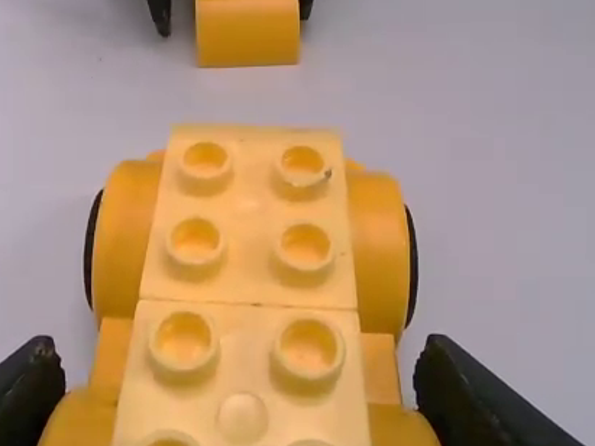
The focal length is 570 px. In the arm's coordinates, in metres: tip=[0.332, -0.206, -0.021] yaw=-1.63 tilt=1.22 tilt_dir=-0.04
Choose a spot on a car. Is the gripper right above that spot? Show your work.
Car: pixel (248, 226)
Going straight down, the gripper lands at: (230, 371)
Error right in the image ≈ 0.004 m
Error up in the image ≈ 0.013 m
Image right, in the arm's axes = (cos(yaw), sin(yaw)) = (cos(-1.63), sin(-1.63)) = (-0.059, -0.998)
Image up, in the arm's axes = (-sin(yaw), cos(yaw)) = (0.998, -0.059)
Move = error right × image right + error up × image up = 0.004 × (-0.059, -0.998) + 0.013 × (0.998, -0.059) = (0.013, -0.005) m
Goal = tip + move = (0.332, -0.206) + (0.013, -0.005) = (0.345, -0.211) m
Distance to move = √(0.013² + (-0.005)²) = 0.014 m
Lined up (within 0.02 m)? 0.014 < 0.02, so yes
